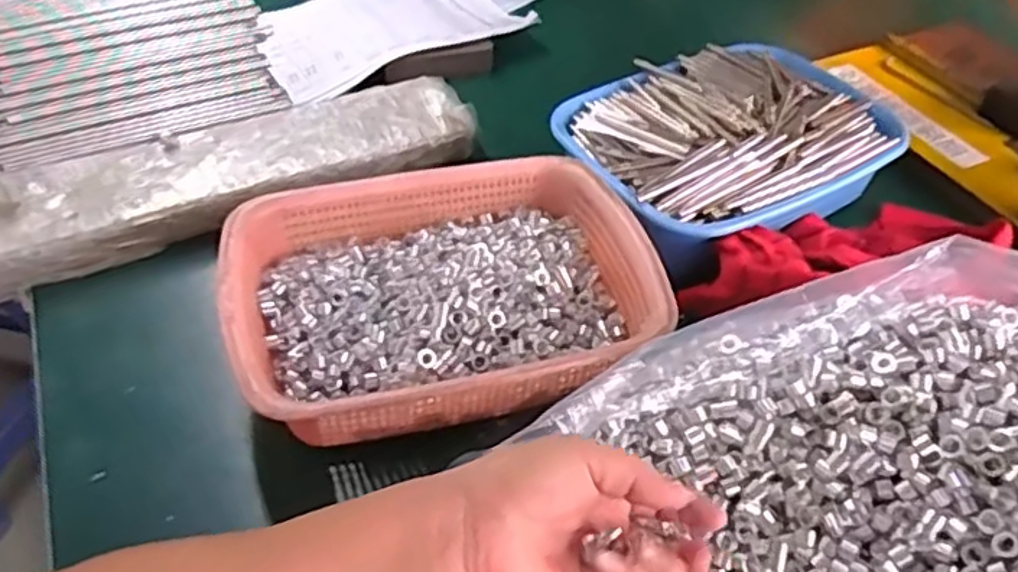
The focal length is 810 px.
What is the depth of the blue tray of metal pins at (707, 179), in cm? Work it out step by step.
Edge pixels: (645, 229), (889, 111)
Real size ≈ 24.3 cm
Size in pixels = √((889 - 645)² + (229 - 111)²) = 271 px
Depth = focal length × real size / size in pixels = 810 × 24.3 / 271 = 72.6 cm
